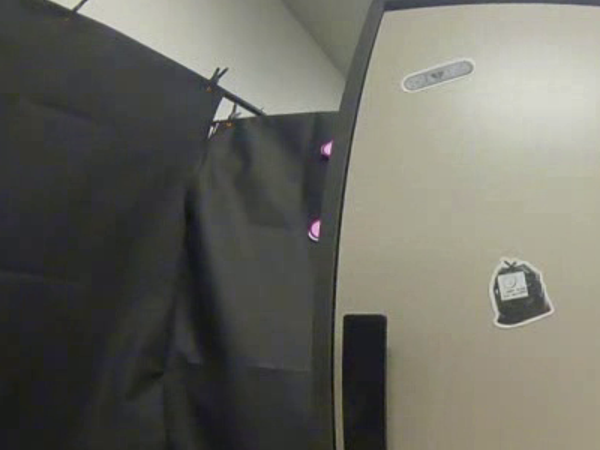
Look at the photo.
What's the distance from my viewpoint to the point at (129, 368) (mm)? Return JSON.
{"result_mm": 1030}
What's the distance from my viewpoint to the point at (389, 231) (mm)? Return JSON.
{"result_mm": 336}
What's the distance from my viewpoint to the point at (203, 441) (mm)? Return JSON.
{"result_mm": 987}
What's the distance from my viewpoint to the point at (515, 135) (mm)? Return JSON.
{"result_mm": 320}
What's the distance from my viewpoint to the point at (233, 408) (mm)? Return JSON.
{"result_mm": 979}
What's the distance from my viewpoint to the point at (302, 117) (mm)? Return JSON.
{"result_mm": 1493}
